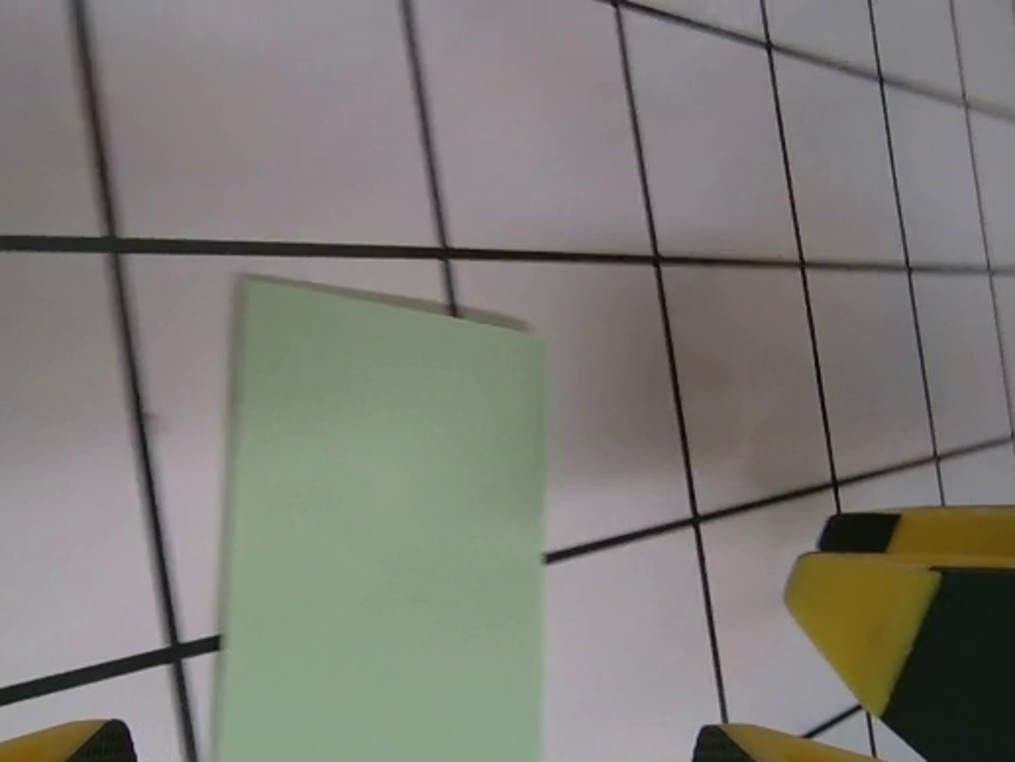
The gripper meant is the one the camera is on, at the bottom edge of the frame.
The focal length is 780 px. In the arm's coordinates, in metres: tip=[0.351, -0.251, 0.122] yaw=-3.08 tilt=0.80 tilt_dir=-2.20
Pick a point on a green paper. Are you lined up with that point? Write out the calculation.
Green paper: at (377, 741)
Spot straight below the gripper: (158, 664)
Gap right in the picture ≈ 0.062 m
Gap up in the picture ≈ -0.025 m
Picture right, in the arm's axes = (cos(yaw), sin(yaw)) = (cos(-3.08), sin(-3.08)) = (-0.998, -0.062)
Picture up, in the arm's axes = (-sin(yaw), cos(yaw)) = (0.062, -0.998)
Move = gap right × picture right + gap up × picture up = 0.062 × (-0.998, -0.062) + (-0.025) × (0.062, -0.998) = (-0.063, 0.021) m
New position = tip + move = (0.351, -0.251) + (-0.063, 0.021) = (0.288, -0.230) m
Distance to move = √((-0.063)² + 0.021²) = 0.066 m
Lined up (within 0.02 m)? 0.066 ≥ 0.02, so no
